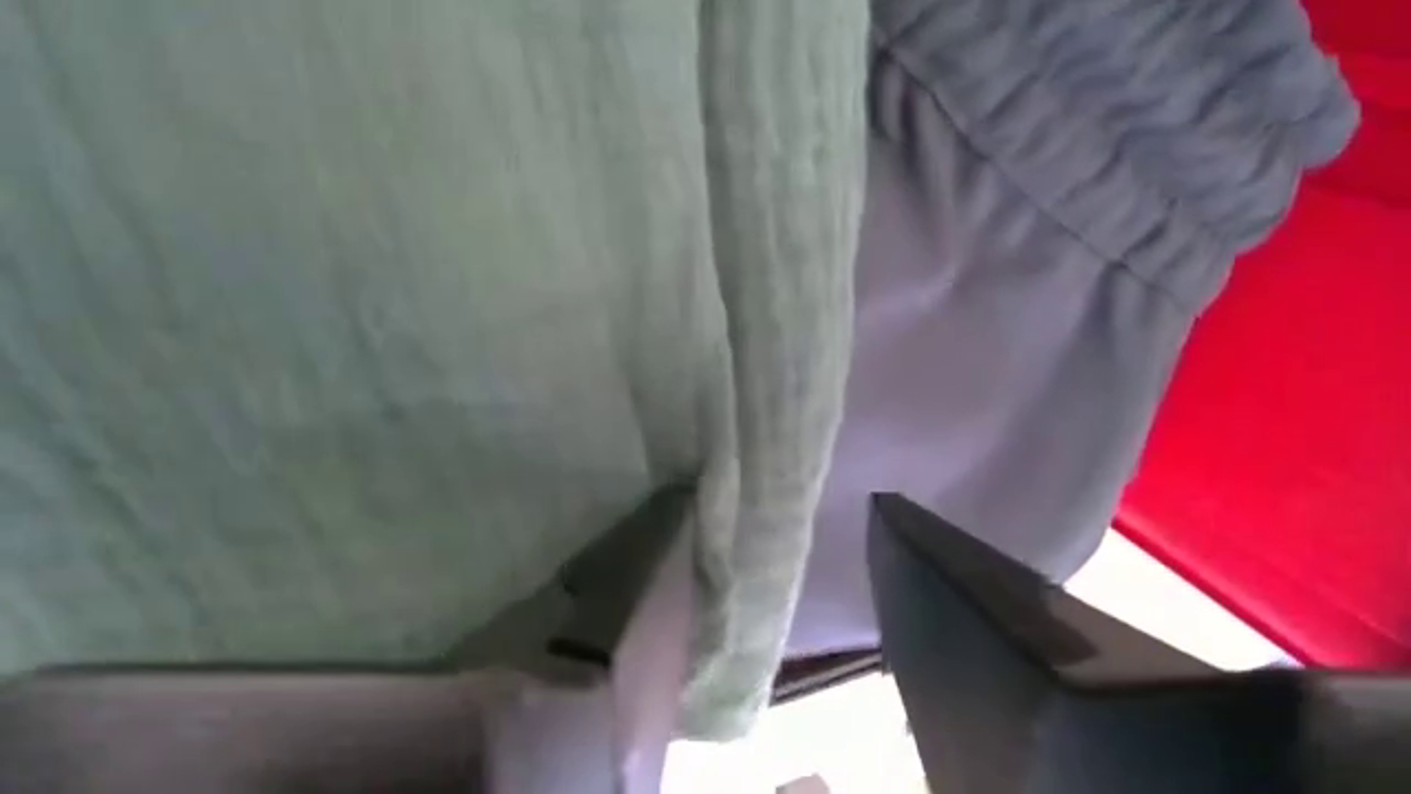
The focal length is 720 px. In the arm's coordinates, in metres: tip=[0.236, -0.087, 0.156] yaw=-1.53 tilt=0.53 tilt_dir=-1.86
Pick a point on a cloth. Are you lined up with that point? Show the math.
Cloth: at (1105, 131)
Spot straight below the gripper: (755, 499)
Error right in the picture ≈ 0.071 m
Error up in the picture ≈ 0.050 m
Picture right, in the arm's axes = (cos(yaw), sin(yaw)) = (cos(-1.53), sin(-1.53)) = (0.041, -0.999)
Picture up, in the arm's axes = (-sin(yaw), cos(yaw)) = (0.999, 0.041)
Move = error right · picture right + error up · picture up = 0.071 · (0.041, -0.999) + 0.050 · (0.999, 0.041) = (0.053, -0.069) m
Goal = tip + move = (0.236, -0.087) + (0.053, -0.069) = (0.289, -0.156) m
Length of the move = √(0.053² + (-0.069)²) = 0.087 m
Lined up (within 0.02 m)? 0.087 ≥ 0.02, so no
